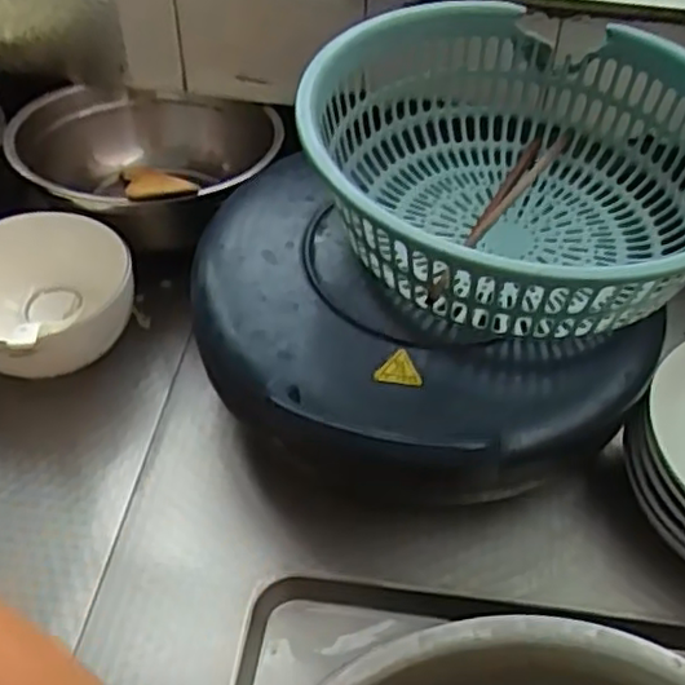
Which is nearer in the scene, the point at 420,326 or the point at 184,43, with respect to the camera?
the point at 420,326

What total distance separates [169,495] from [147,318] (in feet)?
0.545

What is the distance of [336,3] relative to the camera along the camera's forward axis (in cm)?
63.8

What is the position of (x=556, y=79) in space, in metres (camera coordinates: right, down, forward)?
(0.158, -0.194, 0.593)

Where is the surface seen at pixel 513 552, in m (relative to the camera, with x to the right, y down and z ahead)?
(0.110, 0.135, 0.509)

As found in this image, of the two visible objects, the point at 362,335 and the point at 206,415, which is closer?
the point at 362,335

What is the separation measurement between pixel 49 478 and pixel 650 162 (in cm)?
46.6

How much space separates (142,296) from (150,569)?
0.780ft

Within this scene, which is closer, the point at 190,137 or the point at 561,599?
the point at 561,599

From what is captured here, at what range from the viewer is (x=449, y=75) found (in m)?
0.588

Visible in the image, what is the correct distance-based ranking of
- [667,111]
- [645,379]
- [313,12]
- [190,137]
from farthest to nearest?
[190,137] > [313,12] > [667,111] > [645,379]

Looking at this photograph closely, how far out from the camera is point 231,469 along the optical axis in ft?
1.808

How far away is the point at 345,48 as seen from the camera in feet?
1.748

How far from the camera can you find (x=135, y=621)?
0.486 metres

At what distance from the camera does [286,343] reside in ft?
1.615

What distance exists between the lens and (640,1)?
1.936 ft

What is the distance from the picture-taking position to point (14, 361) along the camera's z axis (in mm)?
548

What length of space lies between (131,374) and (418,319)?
0.232 meters

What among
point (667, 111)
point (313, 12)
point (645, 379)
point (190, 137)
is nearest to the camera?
point (645, 379)

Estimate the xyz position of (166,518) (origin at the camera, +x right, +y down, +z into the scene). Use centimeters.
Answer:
(-11.5, 11.5, 53.0)

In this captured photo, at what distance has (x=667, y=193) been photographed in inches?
21.18

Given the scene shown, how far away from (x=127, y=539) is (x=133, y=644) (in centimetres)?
7.1

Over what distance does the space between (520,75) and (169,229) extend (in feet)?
0.940
